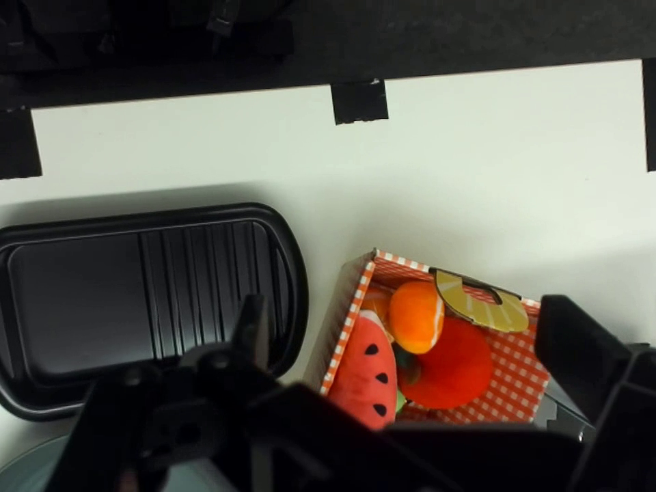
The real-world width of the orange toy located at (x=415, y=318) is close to 1.6 inches.
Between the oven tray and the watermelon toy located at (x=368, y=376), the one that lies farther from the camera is the oven tray.
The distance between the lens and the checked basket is 16.1 inches.
